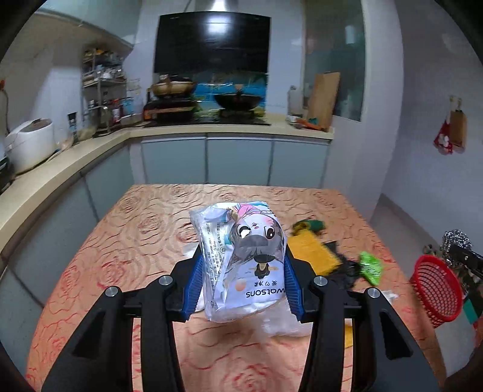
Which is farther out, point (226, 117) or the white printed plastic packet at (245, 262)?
Point (226, 117)
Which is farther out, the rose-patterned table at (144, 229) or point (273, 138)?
Point (273, 138)
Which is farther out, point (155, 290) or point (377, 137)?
Point (377, 137)
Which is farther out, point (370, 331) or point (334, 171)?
Point (334, 171)
